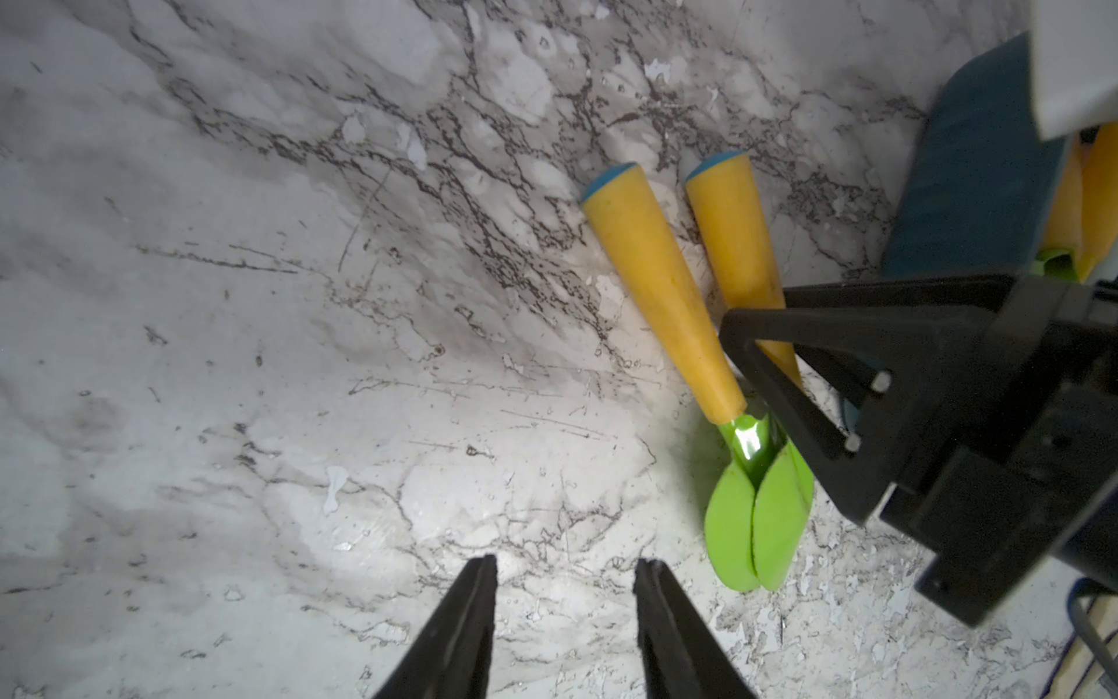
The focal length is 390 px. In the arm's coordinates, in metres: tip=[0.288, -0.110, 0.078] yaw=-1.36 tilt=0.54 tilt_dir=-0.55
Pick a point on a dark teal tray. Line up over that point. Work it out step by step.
Dark teal tray: pixel (980, 182)
Where the gripper would land: (499, 476)
Offset right in the image ≈ 0.218 m
Offset up in the image ≈ 0.118 m
Image right, in the arm's axes = (cos(yaw), sin(yaw)) = (cos(-1.36), sin(-1.36)) = (0.209, -0.978)
Image up, in the arm's axes = (-sin(yaw), cos(yaw)) = (0.978, 0.209)
Move = offset right × image right + offset up × image up = 0.218 × (0.209, -0.978) + 0.118 × (0.978, 0.209) = (0.161, -0.189) m
New position = tip + move = (0.288, -0.110) + (0.161, -0.189) = (0.449, -0.299) m
Length of the move = √(0.161² + (-0.189)²) = 0.248 m
Lined up already (within 0.02 m)? 0.248 ≥ 0.02, so no
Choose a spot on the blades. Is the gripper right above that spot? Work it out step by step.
Blades: pixel (756, 526)
Where the gripper would land: (499, 476)
Offset right in the image ≈ 0.108 m
Offset up in the image ≈ -0.027 m
Image right, in the arm's axes = (cos(yaw), sin(yaw)) = (cos(-1.36), sin(-1.36)) = (0.209, -0.978)
Image up, in the arm's axes = (-sin(yaw), cos(yaw)) = (0.978, 0.209)
Move = offset right × image right + offset up × image up = 0.108 × (0.209, -0.978) + (-0.027) × (0.978, 0.209) = (-0.004, -0.111) m
New position = tip + move = (0.288, -0.110) + (-0.004, -0.111) = (0.284, -0.221) m
Length of the move = √((-0.004)² + (-0.111)²) = 0.111 m
Lined up (within 0.02 m)? 0.111 ≥ 0.02, so no
